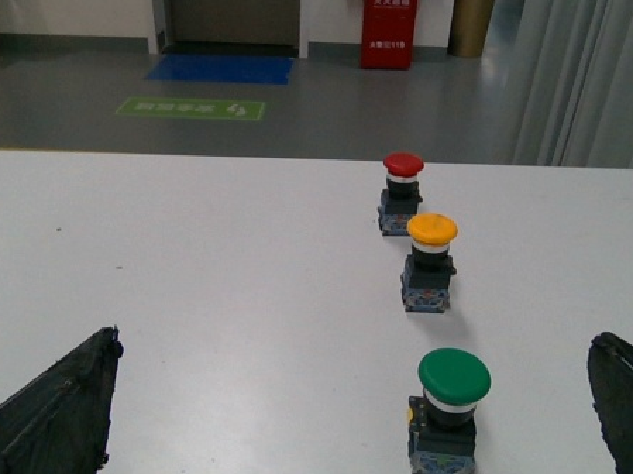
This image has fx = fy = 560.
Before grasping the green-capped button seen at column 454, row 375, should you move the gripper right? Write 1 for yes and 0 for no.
1
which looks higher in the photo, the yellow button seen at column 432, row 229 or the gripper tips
the yellow button seen at column 432, row 229
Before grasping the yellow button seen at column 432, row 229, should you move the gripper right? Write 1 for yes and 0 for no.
1
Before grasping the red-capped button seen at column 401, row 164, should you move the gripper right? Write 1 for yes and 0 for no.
1
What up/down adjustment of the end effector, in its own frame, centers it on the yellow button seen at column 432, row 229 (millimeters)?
down by 146 mm
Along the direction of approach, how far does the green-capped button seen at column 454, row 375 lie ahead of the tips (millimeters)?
136 mm
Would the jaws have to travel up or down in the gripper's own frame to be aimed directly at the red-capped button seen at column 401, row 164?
down
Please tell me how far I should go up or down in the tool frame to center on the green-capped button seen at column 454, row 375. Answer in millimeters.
down by 146 mm
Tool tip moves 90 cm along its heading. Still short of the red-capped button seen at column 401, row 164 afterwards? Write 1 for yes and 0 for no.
0
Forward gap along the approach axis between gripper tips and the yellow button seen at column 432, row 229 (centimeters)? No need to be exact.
29 cm
